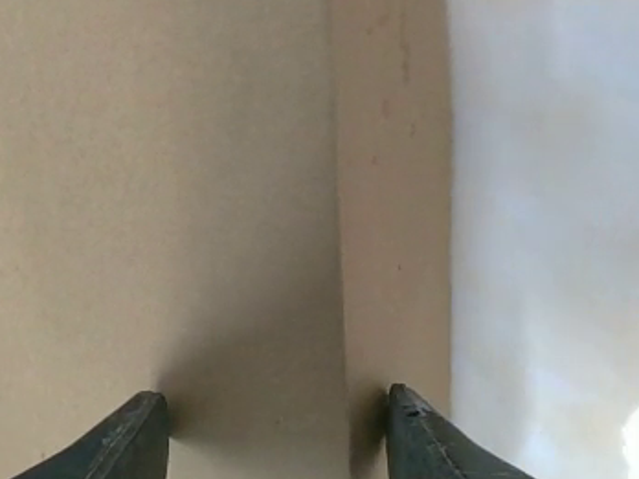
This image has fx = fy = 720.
Q: Can you estimate how far the box near (41, 186) is from pixel (480, 305)?
A: Around 105 millimetres.
Q: What's the camera depth reading for the box near (41, 186)?
A: It's about 146 millimetres away.
Q: Tell me which of pixel (89, 105) and pixel (480, 305) is more distant from the lens.
A: pixel (480, 305)
Q: how far between pixel (577, 57) and pixel (485, 456)
A: Just about 92 millimetres.
Q: Given 73 millimetres, is pixel (276, 461) nearer the camera than that? Answer yes or no.
A: No
Q: How far is pixel (89, 105) located from pixel (79, 74)?
A: Around 6 millimetres.
Q: Could you tell me how far apart pixel (516, 142) and pixel (276, 461) really are?
A: About 88 millimetres.
